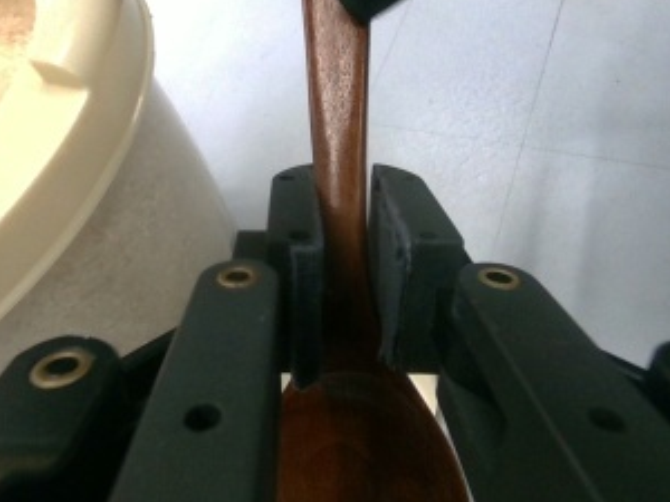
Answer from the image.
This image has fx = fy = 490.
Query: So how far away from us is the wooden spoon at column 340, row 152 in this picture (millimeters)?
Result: 97 millimeters
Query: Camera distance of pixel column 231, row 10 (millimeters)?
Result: 368 millimeters
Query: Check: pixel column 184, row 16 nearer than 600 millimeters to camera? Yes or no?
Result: Yes
